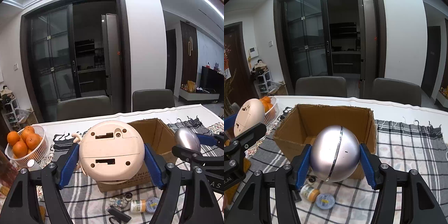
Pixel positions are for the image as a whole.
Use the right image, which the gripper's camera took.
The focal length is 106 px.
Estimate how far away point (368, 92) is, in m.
1.651
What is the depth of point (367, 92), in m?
1.655
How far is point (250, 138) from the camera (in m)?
0.085
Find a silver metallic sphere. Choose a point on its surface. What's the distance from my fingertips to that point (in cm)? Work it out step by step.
Where the fingertips would meet: at (336, 147), depth ≈ 12.9 cm
Silver metallic sphere: at (334, 153), depth ≈ 9.4 cm
Ahead = object depth - fingertip depth = 9.4 - 12.9 = -3.5 cm
Right of the fingertips ≈ -0.2 cm
Down from the fingertips ≈ -0.4 cm
Total distance = √(ahead² + right² + down²) = √((-3.5)² + (-0.2)² + (-0.4)²) = 3.5 cm
